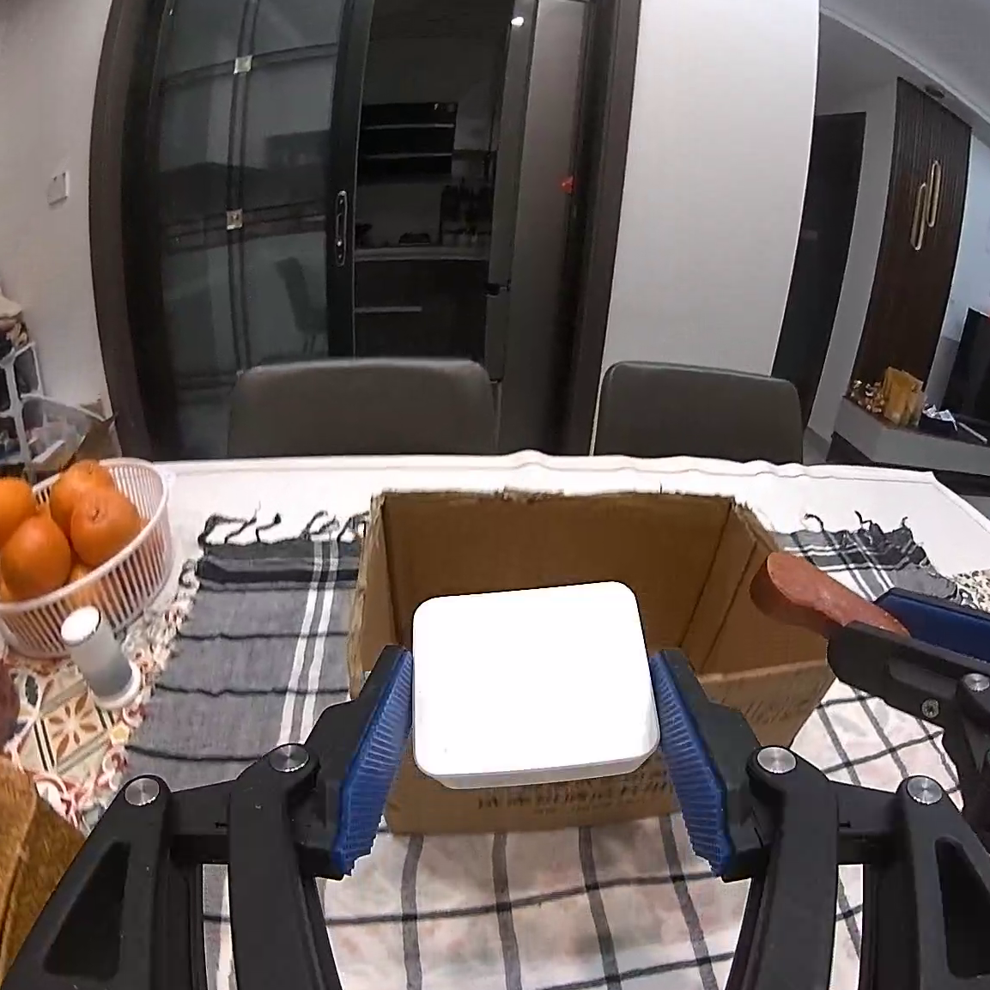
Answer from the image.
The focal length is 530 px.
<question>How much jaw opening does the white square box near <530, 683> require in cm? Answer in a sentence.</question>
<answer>Measured across, the white square box near <530, 683> comes to 5.3 cm.</answer>
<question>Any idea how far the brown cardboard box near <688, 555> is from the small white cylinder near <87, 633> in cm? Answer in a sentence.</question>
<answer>The direct distance between the brown cardboard box near <688, 555> and the small white cylinder near <87, 633> works out to 43.5 cm.</answer>
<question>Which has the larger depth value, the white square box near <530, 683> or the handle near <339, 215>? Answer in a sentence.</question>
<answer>Comparing how far the white square box near <530, 683> and the handle near <339, 215> are from the camera, the farther is the handle.</answer>
